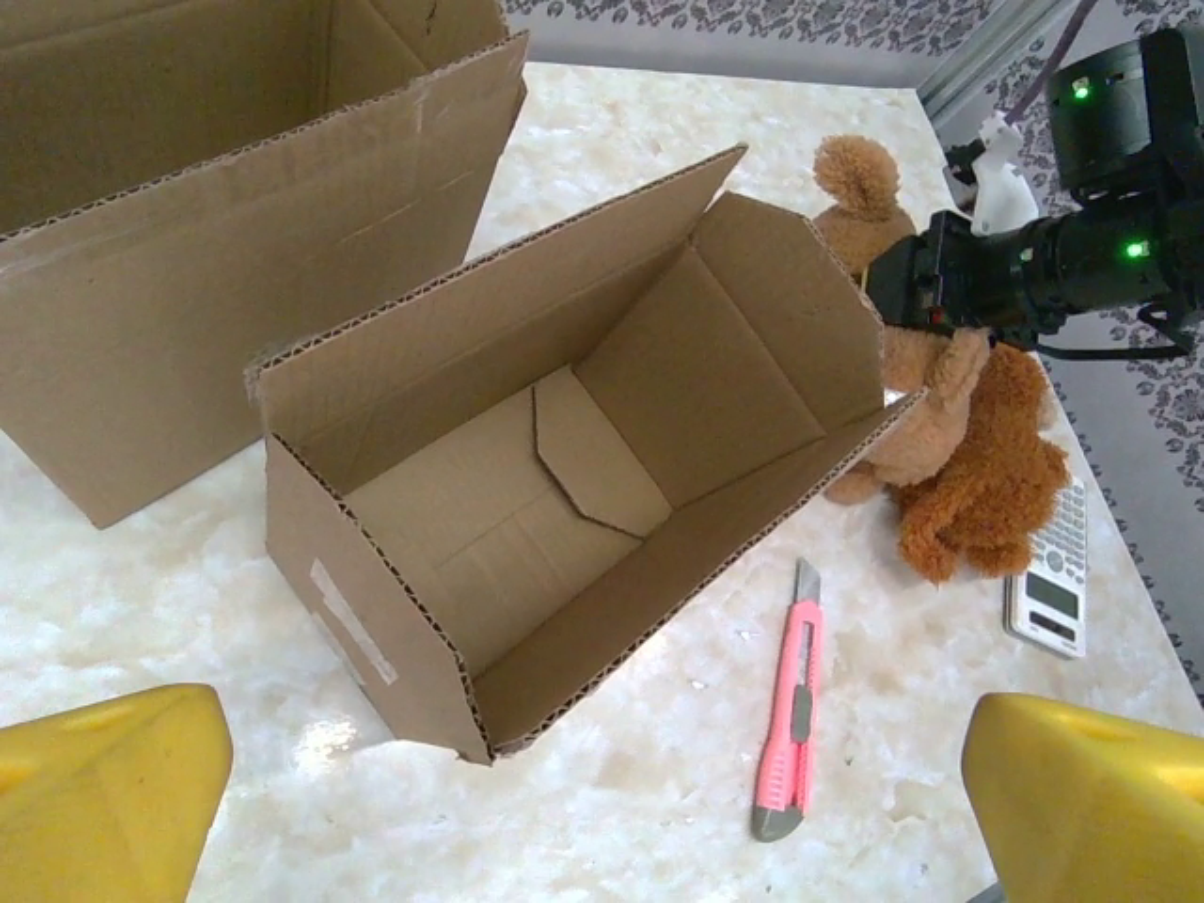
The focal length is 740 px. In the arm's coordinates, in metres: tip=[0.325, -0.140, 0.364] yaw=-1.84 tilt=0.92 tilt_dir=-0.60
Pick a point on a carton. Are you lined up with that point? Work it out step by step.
Carton: at (239, 174)
Going straight down, the gripper lands at: (333, 758)
Offset right in the image ≈ -0.073 m
Offset up in the image ≈ 0.169 m
Image right, in the arm's axes = (cos(yaw), sin(yaw)) = (cos(-1.84), sin(-1.84)) = (-0.266, -0.964)
Image up, in the arm's axes = (-sin(yaw), cos(yaw)) = (0.964, -0.266)
Move = offset right · image right + offset up · image up = -0.073 · (-0.266, -0.964) + 0.169 · (0.964, -0.266) = (0.182, 0.025) m
Goal = tip + move = (0.325, -0.140) + (0.182, 0.025) = (0.507, -0.115) m
Length of the move = √(0.182² + 0.025²) = 0.184 m
Lined up (within 0.02 m)? 0.184 ≥ 0.02, so no
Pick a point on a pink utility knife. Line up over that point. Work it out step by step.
Pink utility knife: at (783, 779)
Going straight down, the gripper lands at: (333, 758)
Offset right in the image ≈ 0.273 m
Offset up in the image ≈ -0.010 m
Image right, in the arm's axes = (cos(yaw), sin(yaw)) = (cos(-1.84), sin(-1.84)) = (-0.266, -0.964)
Image up, in the arm's axes = (-sin(yaw), cos(yaw)) = (0.964, -0.266)
Move = offset right · image right + offset up · image up = 0.273 · (-0.266, -0.964) + (-0.010) · (0.964, -0.266) = (-0.082, -0.261) m
Goal = tip + move = (0.325, -0.140) + (-0.082, -0.261) = (0.243, -0.401) m
Length of the move = √((-0.082)² + (-0.261)²) = 0.274 m
Already lined up (within 0.02 m)? 0.274 ≥ 0.02, so no
